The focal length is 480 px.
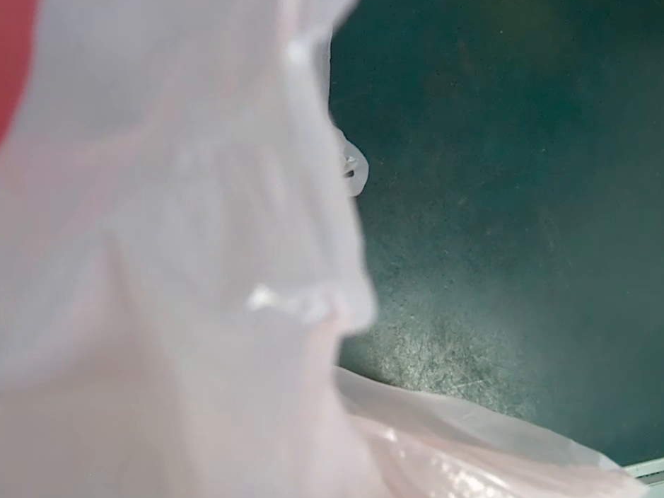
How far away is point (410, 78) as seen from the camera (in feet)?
0.93

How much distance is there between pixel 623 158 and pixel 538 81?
7.8cm

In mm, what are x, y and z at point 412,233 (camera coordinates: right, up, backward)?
(49, 7, -291)

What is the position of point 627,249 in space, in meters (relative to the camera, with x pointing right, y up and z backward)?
(0.202, -0.002, -0.323)

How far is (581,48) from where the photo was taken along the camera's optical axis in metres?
0.30

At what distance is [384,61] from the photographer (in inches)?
10.97

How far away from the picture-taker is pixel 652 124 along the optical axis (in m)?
0.32

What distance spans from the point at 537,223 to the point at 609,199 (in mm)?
54

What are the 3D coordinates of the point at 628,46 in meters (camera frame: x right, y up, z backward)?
(0.185, 0.116, -0.310)

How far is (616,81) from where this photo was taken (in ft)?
1.02

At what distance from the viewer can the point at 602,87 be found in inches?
12.15

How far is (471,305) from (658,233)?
0.14 metres

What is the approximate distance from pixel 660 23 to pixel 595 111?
0.212 ft

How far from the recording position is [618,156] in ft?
1.03

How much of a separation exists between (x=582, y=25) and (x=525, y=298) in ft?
0.52

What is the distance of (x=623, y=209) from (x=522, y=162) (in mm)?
83

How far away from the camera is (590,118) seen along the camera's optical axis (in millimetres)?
309

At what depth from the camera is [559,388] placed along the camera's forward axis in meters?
0.32
